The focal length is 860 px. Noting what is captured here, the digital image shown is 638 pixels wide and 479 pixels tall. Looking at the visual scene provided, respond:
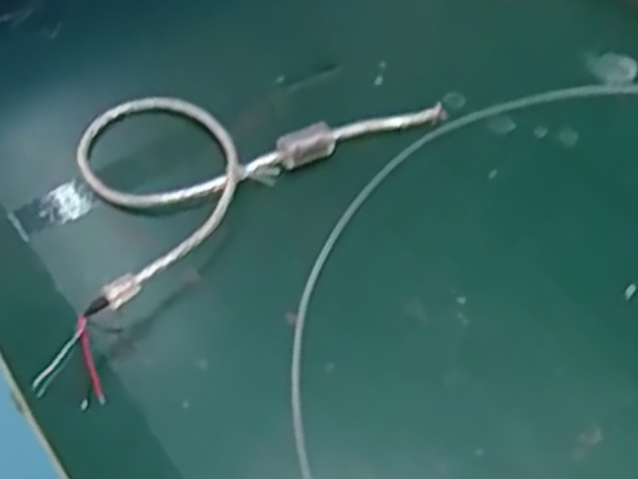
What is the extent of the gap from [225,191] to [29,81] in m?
0.163

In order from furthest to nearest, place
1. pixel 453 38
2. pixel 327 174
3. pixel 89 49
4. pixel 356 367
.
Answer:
pixel 453 38 → pixel 89 49 → pixel 327 174 → pixel 356 367

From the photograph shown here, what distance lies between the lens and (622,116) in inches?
17.80

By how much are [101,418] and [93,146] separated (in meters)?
0.152

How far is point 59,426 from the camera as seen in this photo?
34.6cm

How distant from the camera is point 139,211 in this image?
16.10 inches

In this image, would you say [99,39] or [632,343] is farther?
[99,39]

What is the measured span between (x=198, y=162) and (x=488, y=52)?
24.4 centimetres

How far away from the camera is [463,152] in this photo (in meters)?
0.433

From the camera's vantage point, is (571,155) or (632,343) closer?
(632,343)

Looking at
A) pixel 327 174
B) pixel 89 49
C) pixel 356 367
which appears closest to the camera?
pixel 356 367

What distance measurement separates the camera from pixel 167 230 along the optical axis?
0.408 metres

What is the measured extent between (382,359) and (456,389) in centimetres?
3.4

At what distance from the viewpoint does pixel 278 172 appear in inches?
16.77

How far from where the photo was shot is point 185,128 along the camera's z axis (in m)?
0.442

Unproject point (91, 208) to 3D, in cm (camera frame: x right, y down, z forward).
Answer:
(-11.0, -1.5, 41.3)

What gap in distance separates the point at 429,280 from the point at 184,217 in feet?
0.392

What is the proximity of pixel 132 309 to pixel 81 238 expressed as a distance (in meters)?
0.047

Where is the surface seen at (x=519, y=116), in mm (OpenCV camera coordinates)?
(104, -63, 454)

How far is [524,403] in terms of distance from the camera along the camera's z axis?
0.352m

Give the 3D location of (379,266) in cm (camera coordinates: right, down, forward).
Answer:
(2.7, 1.2, 39.4)

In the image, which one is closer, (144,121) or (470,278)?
(470,278)

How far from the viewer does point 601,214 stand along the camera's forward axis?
411 millimetres
